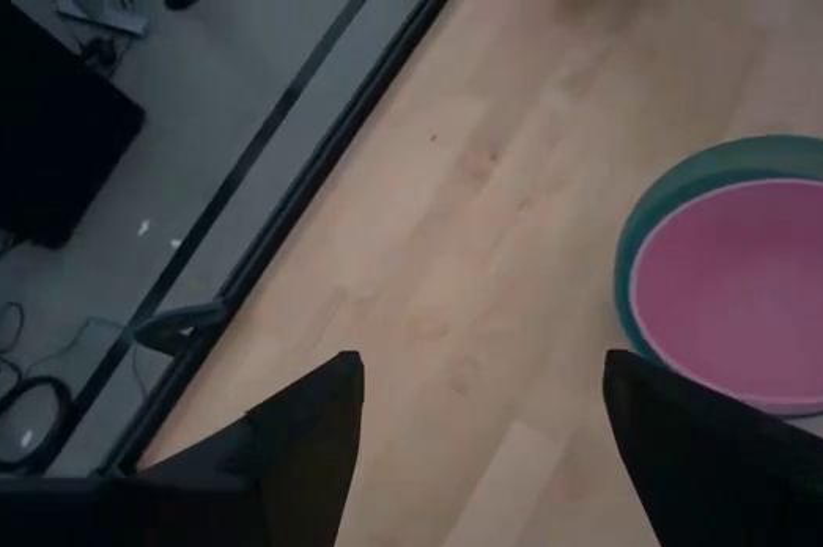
Which way is the pink bowl at <787, 280> from the gripper, left or right?
Answer: Right.
How far should the hand move laterally to line up with the green bowl at <770, 156>?
Answer: 17.2cm right.
Need the vertical delta between the gripper's pointing axis and the green bowl at <770, 156> in end-effector coordinates.
Answer: 2.8cm up.
